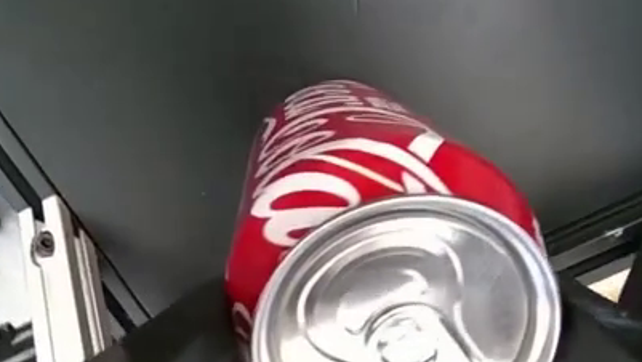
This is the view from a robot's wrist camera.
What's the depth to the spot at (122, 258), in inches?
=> Roughly 8.3 in from the viewpoint.
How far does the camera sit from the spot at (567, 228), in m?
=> 0.214 m from the camera.
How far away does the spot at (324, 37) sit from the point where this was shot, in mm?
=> It's 188 mm away.
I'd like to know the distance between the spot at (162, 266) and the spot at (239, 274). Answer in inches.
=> Looks like 5.3 in.
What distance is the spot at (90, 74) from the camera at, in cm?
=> Estimated at 18.9 cm.
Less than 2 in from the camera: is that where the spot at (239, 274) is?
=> no
